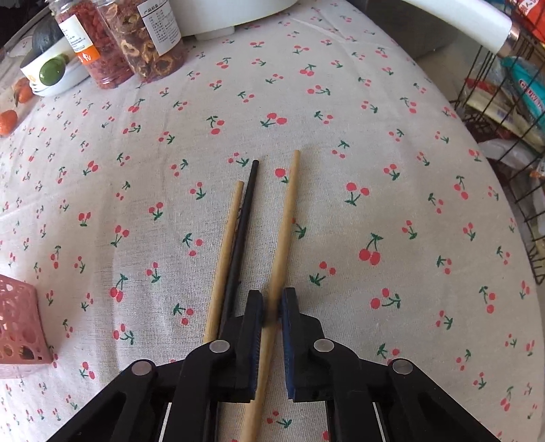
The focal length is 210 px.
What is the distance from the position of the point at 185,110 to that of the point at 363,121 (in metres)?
0.132

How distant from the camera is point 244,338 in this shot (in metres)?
0.090

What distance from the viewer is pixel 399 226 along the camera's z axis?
0.432ft

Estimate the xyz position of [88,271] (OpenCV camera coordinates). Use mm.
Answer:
(-125, 28, 134)

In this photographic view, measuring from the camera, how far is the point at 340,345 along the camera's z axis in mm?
83

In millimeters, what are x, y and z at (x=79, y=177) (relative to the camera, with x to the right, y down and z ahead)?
(-158, -41, 158)

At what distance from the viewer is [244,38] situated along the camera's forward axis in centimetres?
19.8

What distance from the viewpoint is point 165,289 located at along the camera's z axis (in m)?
0.128

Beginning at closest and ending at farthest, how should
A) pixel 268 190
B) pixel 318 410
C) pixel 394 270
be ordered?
pixel 318 410 < pixel 394 270 < pixel 268 190

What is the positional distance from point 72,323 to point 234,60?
9.70 inches

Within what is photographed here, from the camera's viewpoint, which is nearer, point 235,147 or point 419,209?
point 419,209

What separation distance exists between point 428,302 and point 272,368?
9.1 centimetres

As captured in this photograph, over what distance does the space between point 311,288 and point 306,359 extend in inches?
1.90

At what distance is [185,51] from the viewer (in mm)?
189

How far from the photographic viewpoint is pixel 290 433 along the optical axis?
0.324ft

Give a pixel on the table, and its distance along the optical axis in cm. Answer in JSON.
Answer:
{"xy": [391, 177], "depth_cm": 14.2}

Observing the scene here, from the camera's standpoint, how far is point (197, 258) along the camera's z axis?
0.134 m

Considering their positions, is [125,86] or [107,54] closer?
[107,54]
